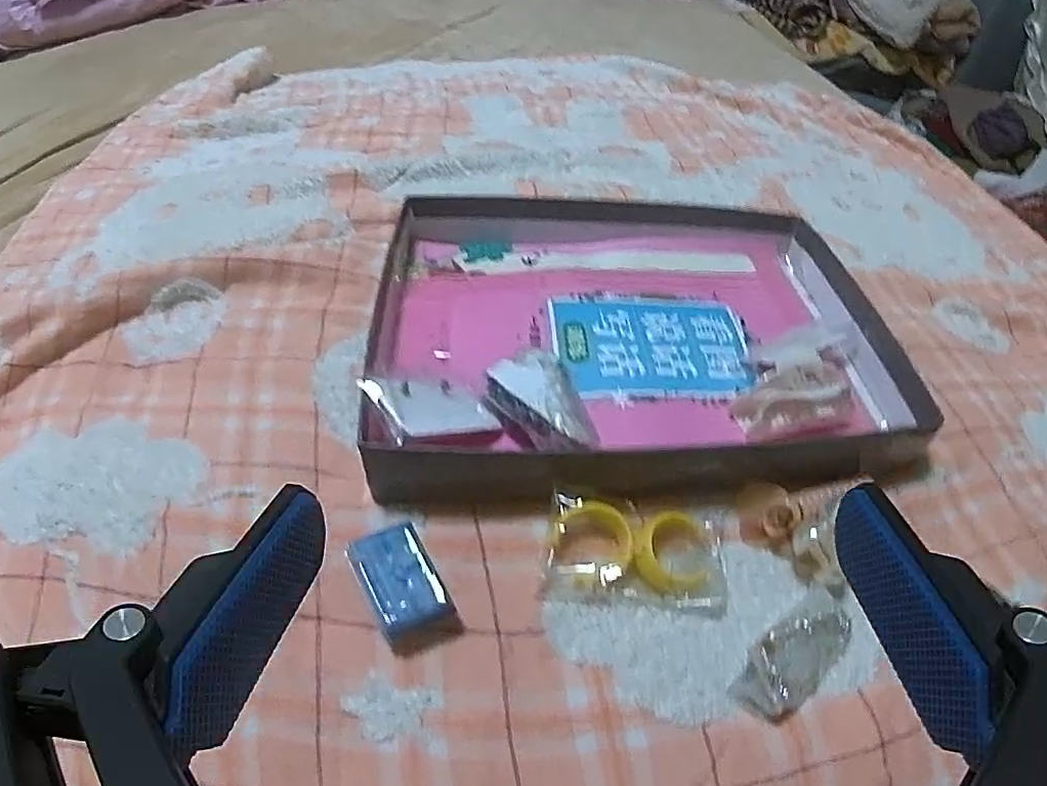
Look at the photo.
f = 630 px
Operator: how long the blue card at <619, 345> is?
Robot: Best guess, 121 mm.
